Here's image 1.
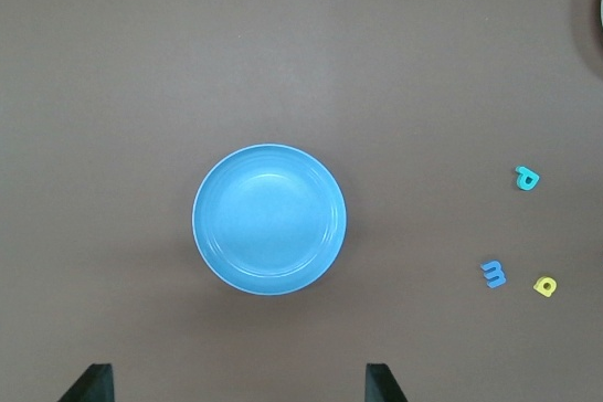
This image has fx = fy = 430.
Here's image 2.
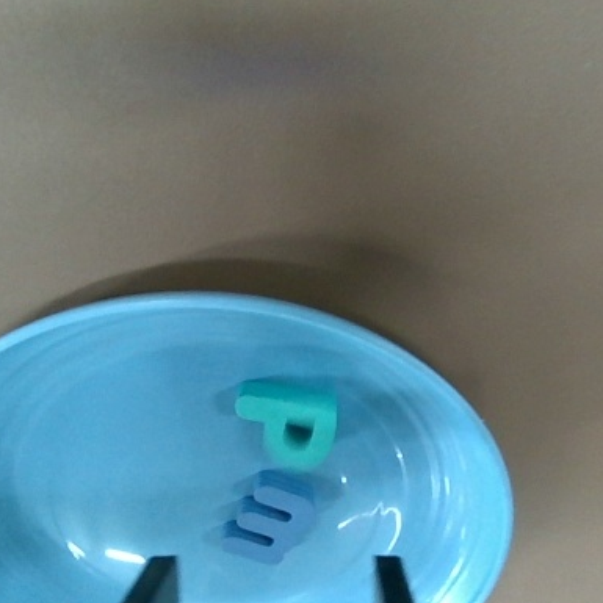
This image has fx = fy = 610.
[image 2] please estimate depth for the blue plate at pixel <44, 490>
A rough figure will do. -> approximately 20 cm
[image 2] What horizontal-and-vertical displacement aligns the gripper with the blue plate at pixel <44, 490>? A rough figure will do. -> 8 cm left / 1 cm up
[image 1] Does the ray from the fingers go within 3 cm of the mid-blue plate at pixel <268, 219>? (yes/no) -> yes
